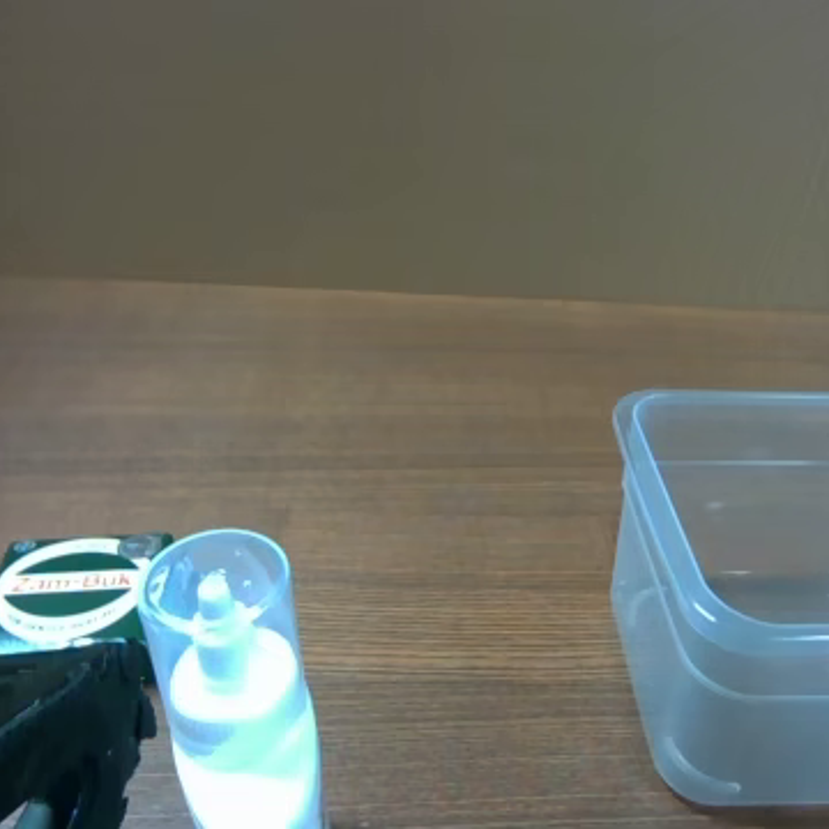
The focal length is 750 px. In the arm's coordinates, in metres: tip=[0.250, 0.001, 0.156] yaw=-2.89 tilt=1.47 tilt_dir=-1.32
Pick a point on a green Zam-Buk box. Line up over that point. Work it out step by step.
Green Zam-Buk box: pixel (58, 602)
Going straight down, the gripper lands: below the image
Offset right in the image ≈ -0.160 m
Offset up in the image ≈ 0.137 m
Image right, in the arm's axes = (cos(yaw), sin(yaw)) = (cos(-2.89), sin(-2.89)) = (-0.969, -0.249)
Image up, in the arm's axes = (-sin(yaw), cos(yaw)) = (0.249, -0.969)
Move = offset right × image right + offset up × image up = -0.160 × (-0.969, -0.249) + 0.137 × (0.249, -0.969) = (0.189, -0.093) m
New position = tip + move = (0.250, 0.001) + (0.189, -0.093) = (0.439, -0.092) m
Distance to move = √(0.189² + (-0.093)²) = 0.211 m
Already lined up (within 0.02 m)? 0.211 ≥ 0.02, so no
